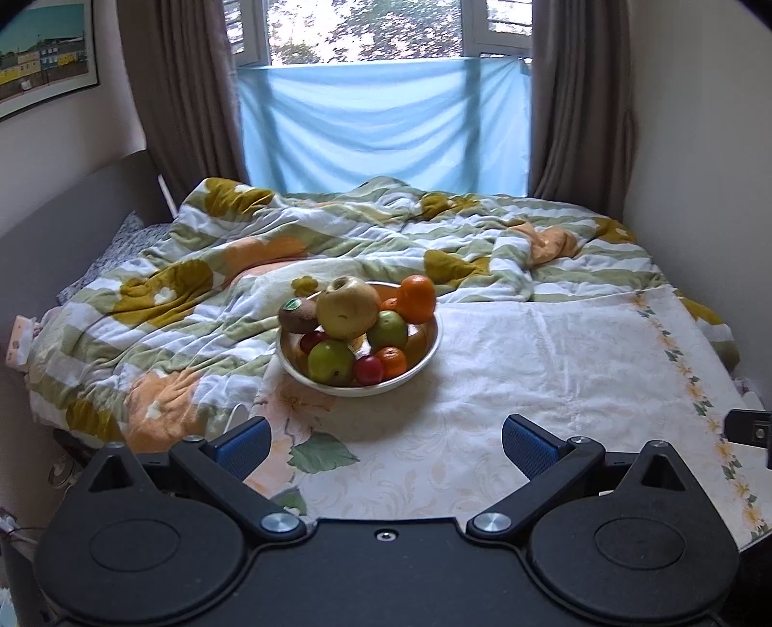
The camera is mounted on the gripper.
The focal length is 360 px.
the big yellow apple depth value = 36 cm.
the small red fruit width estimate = 3 cm.
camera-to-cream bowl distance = 38 cm.
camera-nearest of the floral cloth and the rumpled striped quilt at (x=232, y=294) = The floral cloth.
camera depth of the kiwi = 39 cm.
